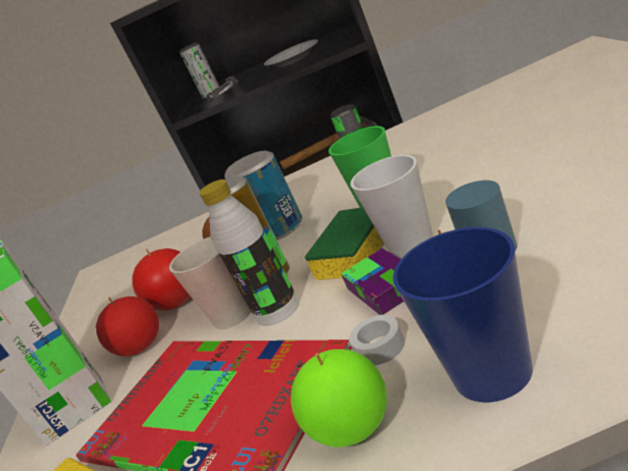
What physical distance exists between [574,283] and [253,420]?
0.999 feet

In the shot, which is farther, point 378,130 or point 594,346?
point 378,130

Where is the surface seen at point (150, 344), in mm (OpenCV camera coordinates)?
(-199, 133, 759)

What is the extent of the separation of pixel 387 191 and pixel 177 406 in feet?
0.983

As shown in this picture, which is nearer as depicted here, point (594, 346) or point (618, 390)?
point (618, 390)

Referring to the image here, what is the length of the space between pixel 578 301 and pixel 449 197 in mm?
162

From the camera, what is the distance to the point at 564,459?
41.6cm

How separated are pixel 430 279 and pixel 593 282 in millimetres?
155

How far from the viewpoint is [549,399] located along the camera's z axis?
0.447 m

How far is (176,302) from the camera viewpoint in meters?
0.791

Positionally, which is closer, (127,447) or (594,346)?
(594,346)

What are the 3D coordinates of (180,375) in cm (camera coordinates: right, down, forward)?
(-14.0, 14.7, 65.4)

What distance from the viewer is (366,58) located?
1753 millimetres

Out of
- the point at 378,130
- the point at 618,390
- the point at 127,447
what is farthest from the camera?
the point at 378,130

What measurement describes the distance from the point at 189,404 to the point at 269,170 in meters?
0.349

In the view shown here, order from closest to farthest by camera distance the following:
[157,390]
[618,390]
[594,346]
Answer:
[618,390]
[594,346]
[157,390]

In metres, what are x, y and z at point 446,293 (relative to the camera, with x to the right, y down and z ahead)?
(0.106, 0.047, 0.498)

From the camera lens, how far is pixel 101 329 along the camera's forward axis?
0.720m

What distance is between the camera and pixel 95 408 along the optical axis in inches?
26.54

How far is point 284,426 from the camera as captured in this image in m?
0.521

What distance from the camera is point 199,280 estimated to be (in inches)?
26.69

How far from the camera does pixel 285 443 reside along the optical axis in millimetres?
504

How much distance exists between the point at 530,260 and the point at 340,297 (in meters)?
0.201
